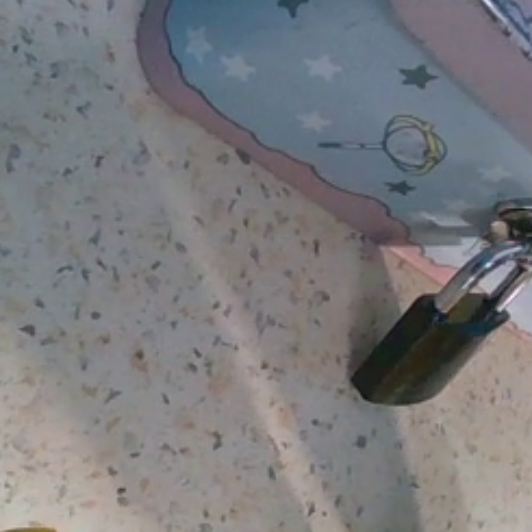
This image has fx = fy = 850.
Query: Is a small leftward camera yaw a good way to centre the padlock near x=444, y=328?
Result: no
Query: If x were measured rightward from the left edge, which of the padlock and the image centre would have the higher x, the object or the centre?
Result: the object
